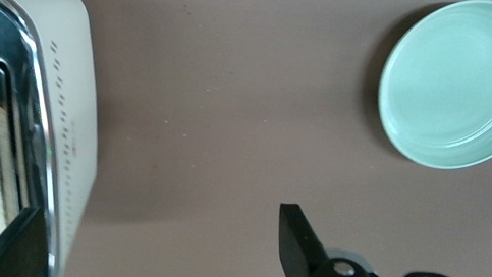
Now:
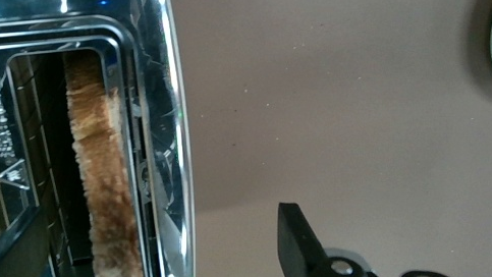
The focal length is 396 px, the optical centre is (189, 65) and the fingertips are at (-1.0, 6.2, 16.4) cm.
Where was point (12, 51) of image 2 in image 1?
out of view
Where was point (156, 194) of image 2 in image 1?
[21, 169]
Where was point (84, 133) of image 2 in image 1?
out of view
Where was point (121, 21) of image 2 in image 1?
[4, 58]
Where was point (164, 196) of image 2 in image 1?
[25, 172]
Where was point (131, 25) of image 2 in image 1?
[10, 61]
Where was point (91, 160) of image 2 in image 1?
out of view
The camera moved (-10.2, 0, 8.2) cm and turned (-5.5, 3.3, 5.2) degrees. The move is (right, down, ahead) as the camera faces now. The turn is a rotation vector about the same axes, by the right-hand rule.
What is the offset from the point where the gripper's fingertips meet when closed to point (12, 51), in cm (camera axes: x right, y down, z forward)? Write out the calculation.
In image 1: out of view, so can't triangulate
Depth ≈ 14.9 cm
Right of the camera = (x - centre x) * depth / focal length = (12 - 189) * 14.9 / 396 = -6.7 cm
Down from the camera = (y - centre y) * depth / focal length = (51 - 65) * 14.9 / 396 = -0.5 cm
Offset = (right, down, depth) - fingertips = (-6.7, -0.5, 14.9) - (-1.0, 6.2, 16.4) = (-5.7, -6.7, -1.5) cm
Between the fingers? no
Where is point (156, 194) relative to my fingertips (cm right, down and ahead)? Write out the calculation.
In image 1: (21, 169)
Lens distortion: small
Corrected for the turn = (21, 169) rotated by (5.5, -3.3, -5.2) degrees = (6, 147)
Disparity in x = 6 - 156 = -150 px
Pixels from centre = 6 - 189 = -183 px
Depth = (focal length * move right - pixels from centre * move ahead) / disparity = (396 * (-10.2) - (-183) * 8.2) / (-150) = (-4039.2 - (-1500.6)) / (-150) = -2538.6 / (-150) = 16.9 cm
Right of the camera = (x - centre x) * depth / focal length = (156 - 189) * 16.9 / 396 = -1.4 cm
Down from the camera = (y - centre y) * depth / focal length = (194 - 65) * 16.9 / 396 = 5.5 cm
Offset = (right, down, depth) - fingertips = (-1.4, 5.5, 16.9) - (-1.0, 6.2, 16.4) = (-0.4, -0.7, 0.5) cm
Between the fingers? maybe
